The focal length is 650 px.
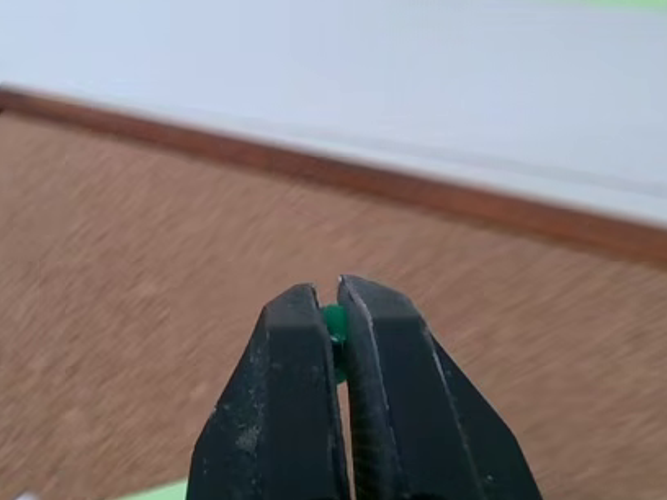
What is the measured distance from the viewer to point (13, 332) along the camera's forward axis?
0.199 metres

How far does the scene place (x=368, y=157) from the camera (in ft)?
0.909

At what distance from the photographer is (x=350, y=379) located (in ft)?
0.291

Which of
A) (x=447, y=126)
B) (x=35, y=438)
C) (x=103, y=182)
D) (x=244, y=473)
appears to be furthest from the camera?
(x=447, y=126)

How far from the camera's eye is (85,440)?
17.1 cm

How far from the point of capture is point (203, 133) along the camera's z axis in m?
0.275

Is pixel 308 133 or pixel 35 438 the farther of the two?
pixel 308 133

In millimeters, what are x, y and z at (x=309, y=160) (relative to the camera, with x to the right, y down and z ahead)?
(-10, -36, 257)

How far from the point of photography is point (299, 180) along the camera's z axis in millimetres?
250

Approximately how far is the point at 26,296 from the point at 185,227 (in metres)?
0.060

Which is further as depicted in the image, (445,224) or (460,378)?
(445,224)

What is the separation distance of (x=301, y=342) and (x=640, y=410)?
130 mm

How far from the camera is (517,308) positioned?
201 millimetres

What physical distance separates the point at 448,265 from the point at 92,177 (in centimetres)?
14.9

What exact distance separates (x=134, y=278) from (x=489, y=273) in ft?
0.385

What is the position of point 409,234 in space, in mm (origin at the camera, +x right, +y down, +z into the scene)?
(26, -5, 226)

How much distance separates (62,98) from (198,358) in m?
0.209

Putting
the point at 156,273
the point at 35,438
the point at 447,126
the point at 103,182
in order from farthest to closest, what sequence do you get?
1. the point at 447,126
2. the point at 103,182
3. the point at 156,273
4. the point at 35,438

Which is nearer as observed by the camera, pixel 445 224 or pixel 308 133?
pixel 445 224

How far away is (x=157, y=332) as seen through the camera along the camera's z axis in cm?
19.7

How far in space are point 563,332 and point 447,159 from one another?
10.4 centimetres

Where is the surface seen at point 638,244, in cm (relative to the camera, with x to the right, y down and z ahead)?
(9.8, -0.2, 21.7)

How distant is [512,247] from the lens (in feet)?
0.721
